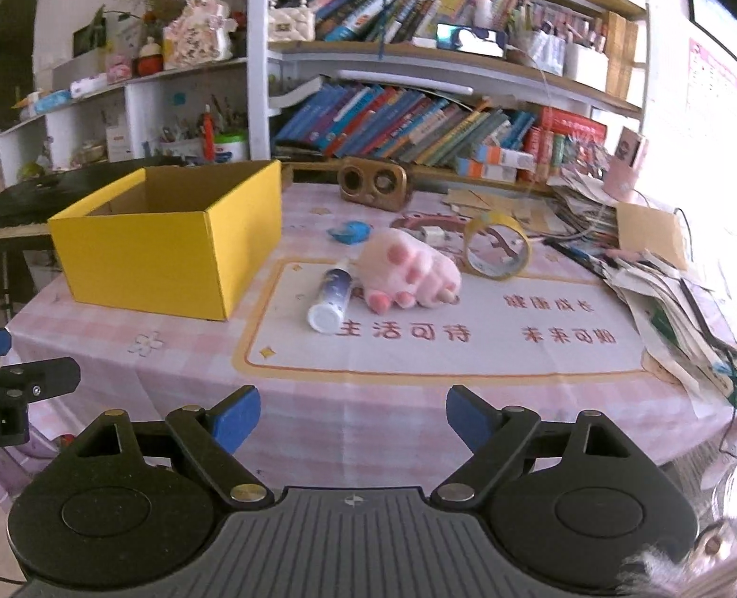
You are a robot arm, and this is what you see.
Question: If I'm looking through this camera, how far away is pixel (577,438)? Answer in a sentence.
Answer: I'd estimate 2.7 in.

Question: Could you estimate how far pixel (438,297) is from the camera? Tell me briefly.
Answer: Depth: 14.4 in.

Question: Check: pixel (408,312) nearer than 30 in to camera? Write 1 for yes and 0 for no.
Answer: 1

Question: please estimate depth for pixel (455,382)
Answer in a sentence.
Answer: That's 11.6 in.

